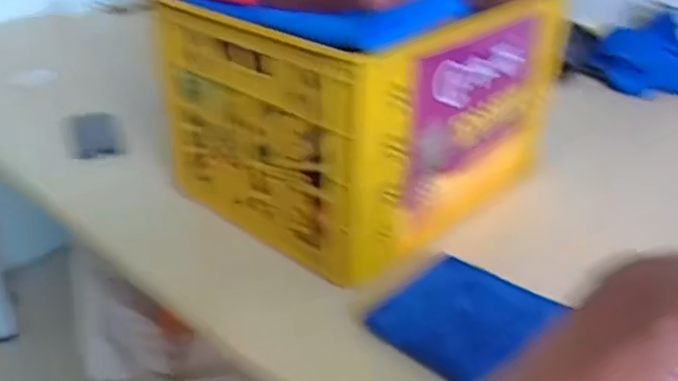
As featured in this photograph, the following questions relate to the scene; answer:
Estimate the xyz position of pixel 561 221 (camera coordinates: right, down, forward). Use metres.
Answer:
(0.584, 0.081, 1.634)

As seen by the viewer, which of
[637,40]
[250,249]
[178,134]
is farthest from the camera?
[637,40]

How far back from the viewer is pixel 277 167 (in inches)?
30.88

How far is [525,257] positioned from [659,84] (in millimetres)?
551

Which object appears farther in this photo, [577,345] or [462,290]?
[462,290]

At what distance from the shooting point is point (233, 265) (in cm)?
77.6

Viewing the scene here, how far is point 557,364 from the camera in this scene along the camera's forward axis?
0.640 ft

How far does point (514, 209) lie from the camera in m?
1.68

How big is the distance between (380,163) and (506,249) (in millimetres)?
1144

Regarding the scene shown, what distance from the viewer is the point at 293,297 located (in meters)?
0.73

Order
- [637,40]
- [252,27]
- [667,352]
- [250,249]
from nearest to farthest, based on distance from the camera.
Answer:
[667,352]
[252,27]
[250,249]
[637,40]

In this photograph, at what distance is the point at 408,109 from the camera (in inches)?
26.61

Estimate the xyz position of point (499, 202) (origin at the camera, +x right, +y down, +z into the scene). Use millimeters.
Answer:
(437, 32, 1701)

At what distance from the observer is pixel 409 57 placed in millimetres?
661

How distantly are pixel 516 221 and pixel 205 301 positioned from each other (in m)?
1.12

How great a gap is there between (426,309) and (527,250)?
3.581 feet

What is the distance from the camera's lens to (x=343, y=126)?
65.7 centimetres

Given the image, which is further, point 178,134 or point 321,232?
point 178,134

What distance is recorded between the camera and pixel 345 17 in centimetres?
67.0

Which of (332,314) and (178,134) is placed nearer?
(332,314)

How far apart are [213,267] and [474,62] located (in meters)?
0.42

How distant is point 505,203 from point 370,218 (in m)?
1.09

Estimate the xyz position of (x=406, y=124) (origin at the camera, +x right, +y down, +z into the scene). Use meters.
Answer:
(0.075, -0.073, 0.680)
